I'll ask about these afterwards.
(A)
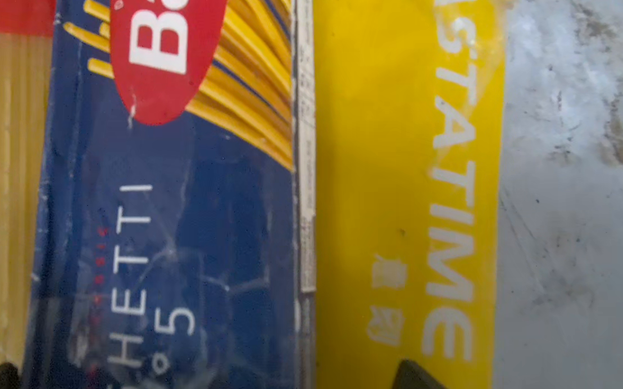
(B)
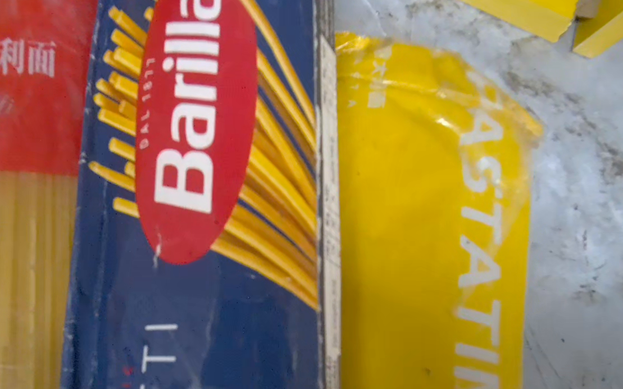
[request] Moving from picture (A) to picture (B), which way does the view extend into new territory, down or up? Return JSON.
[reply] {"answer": "up"}
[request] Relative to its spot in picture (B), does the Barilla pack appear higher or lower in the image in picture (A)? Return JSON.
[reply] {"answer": "higher"}
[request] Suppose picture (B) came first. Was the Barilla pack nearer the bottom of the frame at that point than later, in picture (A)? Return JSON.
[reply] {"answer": "yes"}
